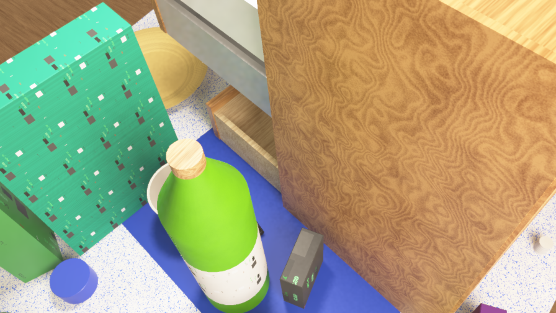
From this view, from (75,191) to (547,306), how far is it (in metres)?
0.602

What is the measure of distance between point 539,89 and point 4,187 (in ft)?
1.923

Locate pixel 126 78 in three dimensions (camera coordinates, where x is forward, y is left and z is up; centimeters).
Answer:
(56.5, 17.0, 8.8)

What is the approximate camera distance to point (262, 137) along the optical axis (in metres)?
0.780

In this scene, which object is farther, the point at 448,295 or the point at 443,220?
the point at 448,295

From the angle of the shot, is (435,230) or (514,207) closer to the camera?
(514,207)

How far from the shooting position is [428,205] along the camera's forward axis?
1.353ft

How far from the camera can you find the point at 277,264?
676 millimetres

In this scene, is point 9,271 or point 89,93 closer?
point 89,93

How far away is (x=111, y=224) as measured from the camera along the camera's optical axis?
0.709 meters

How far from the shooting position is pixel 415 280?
532 millimetres

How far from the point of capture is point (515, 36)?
0.250 m

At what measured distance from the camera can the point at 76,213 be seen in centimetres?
64.1

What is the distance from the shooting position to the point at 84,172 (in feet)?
1.988

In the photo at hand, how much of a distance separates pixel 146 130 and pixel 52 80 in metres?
0.160

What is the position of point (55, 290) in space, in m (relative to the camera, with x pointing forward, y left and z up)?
(0.647, 0.287, -0.173)
